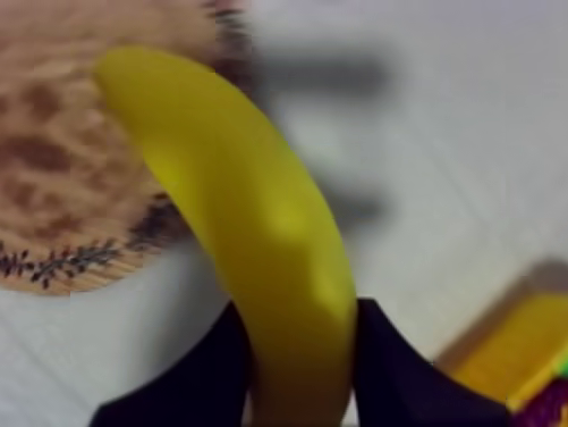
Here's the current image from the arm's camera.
### Depth estimate for the spot at (49, 178), please.
Maybe 29.1 cm.

### Roughly how far is the spot at (324, 55) from the spot at (482, 150) in the actual scene?
Around 14.4 cm, point to point.

### In the actual world, the spot at (49, 178) is how far from the spot at (95, 345)?
Straight line: 12.8 cm.

### How far into the scene is the spot at (482, 150), counting from the camera?
That's 32.2 cm.

### Checking: how far is the spot at (271, 85) from my camera right now?
The depth is 30.2 cm.

### Does the gap between the lens and the spot at (562, 77) exceed 20 cm? Answer yes or no.
Yes.

### At what distance from the camera does the spot at (95, 345) appear?
30.4 cm, roughly.

